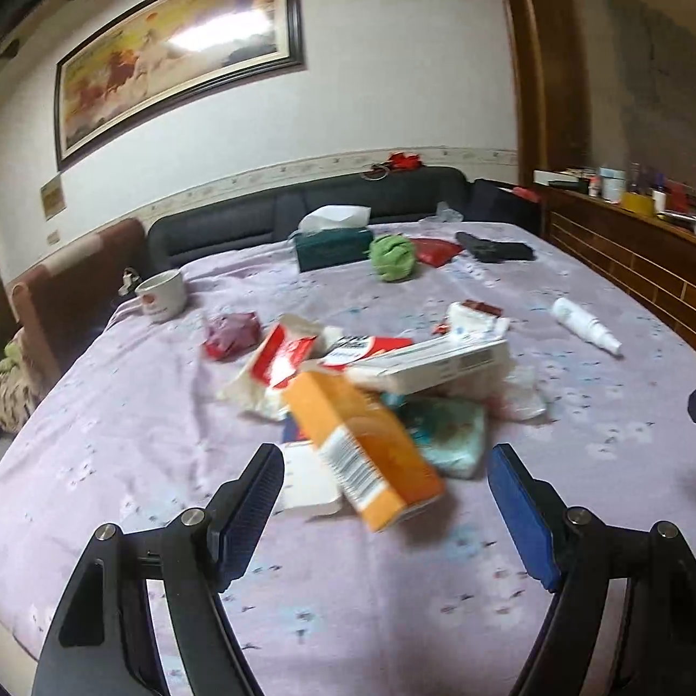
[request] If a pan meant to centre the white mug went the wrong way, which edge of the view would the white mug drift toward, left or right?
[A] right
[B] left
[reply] B
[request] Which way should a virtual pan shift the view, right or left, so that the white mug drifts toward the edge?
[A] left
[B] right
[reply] B
